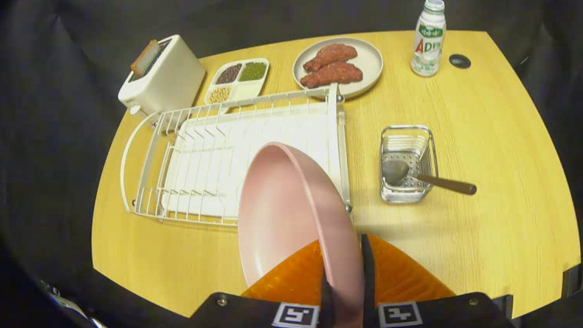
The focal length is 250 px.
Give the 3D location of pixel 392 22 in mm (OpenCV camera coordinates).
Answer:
(250, -432, 539)

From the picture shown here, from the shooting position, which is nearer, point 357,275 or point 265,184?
point 357,275

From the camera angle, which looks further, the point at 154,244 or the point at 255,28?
the point at 255,28

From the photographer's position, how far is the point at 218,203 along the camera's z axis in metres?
0.455

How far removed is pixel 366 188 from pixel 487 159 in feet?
0.730

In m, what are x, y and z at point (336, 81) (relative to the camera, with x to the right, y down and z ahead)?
(0.089, -0.197, 0.495)

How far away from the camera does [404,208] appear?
35.4 centimetres

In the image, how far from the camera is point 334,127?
320mm

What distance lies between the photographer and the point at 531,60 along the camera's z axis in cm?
50.0

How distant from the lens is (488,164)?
337mm

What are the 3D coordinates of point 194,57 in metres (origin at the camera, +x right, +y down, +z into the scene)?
(-0.279, -0.310, 0.597)

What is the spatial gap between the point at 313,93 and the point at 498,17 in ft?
2.079

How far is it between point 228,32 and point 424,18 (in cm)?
53.7

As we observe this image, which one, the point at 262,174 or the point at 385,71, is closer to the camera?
the point at 262,174

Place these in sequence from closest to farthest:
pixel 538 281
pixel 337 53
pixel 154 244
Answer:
pixel 538 281, pixel 154 244, pixel 337 53

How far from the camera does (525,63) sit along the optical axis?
0.535m

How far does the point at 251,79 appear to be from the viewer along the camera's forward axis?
571 mm

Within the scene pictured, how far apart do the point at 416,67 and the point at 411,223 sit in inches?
14.40

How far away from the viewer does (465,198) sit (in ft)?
1.074

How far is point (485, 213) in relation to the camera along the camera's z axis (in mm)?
304

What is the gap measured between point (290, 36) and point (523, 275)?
2.695 ft

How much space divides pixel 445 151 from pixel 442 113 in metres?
0.096

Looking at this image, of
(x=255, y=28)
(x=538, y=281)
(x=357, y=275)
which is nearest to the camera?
(x=357, y=275)
